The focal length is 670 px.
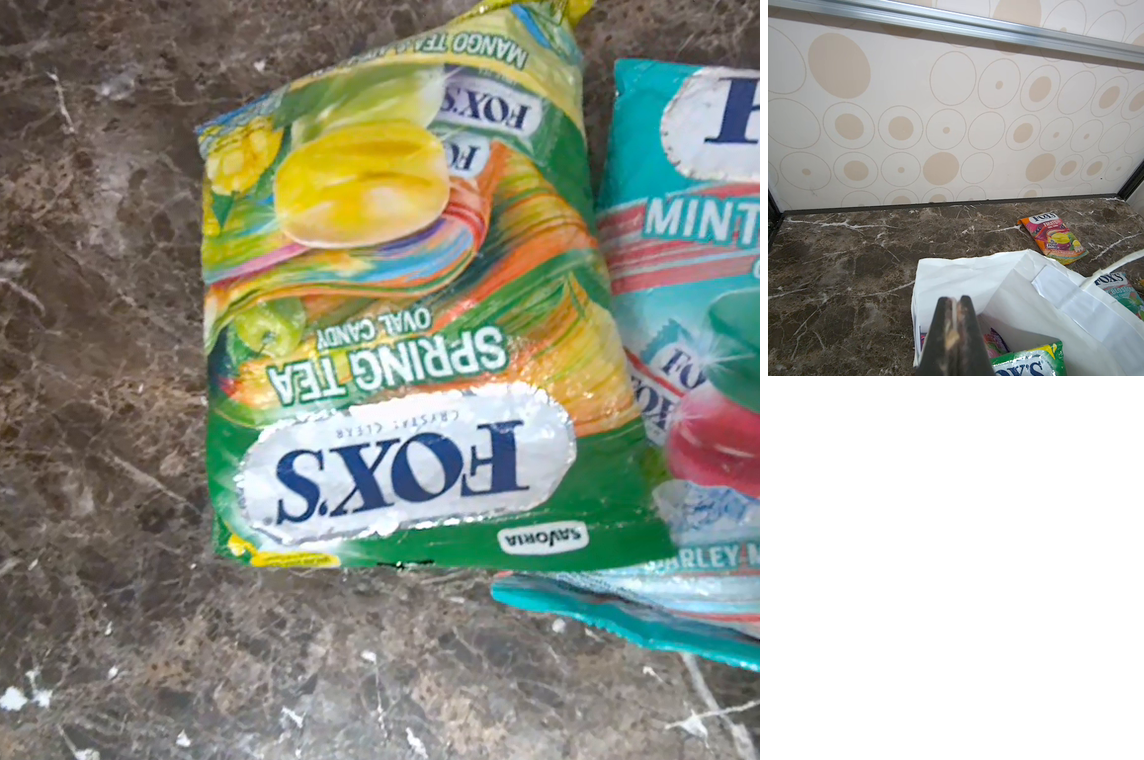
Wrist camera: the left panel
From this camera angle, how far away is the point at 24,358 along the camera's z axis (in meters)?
0.27

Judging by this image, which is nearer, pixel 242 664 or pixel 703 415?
pixel 703 415

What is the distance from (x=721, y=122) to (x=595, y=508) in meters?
0.10

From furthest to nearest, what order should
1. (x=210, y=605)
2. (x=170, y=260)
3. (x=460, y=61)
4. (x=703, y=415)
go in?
(x=170, y=260) > (x=210, y=605) > (x=460, y=61) > (x=703, y=415)

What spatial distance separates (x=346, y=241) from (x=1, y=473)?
162 mm

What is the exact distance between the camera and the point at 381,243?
0.18 m

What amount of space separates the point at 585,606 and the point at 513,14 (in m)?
0.15

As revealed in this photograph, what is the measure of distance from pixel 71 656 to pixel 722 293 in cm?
23.8

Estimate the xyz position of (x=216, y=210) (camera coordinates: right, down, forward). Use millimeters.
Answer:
(-45, -45, 211)

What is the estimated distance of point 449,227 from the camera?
0.17 metres

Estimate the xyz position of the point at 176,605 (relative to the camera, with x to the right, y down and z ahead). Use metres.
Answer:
(-0.065, 0.071, 0.234)

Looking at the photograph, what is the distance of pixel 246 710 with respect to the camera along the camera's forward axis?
0.22 m

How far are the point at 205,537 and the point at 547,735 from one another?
0.13 metres

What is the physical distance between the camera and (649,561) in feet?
0.53

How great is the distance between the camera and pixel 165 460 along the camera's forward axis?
242mm

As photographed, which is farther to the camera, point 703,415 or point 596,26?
point 596,26

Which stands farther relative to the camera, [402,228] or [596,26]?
[596,26]

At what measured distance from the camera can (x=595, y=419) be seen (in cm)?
15.9

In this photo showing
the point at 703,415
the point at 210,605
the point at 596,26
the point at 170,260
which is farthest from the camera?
the point at 170,260

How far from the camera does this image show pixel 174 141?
0.843 feet

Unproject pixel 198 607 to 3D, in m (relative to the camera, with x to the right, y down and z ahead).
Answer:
(-0.058, 0.071, 0.231)

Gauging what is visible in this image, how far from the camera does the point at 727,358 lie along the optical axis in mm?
155

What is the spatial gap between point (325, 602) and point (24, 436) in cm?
12.6
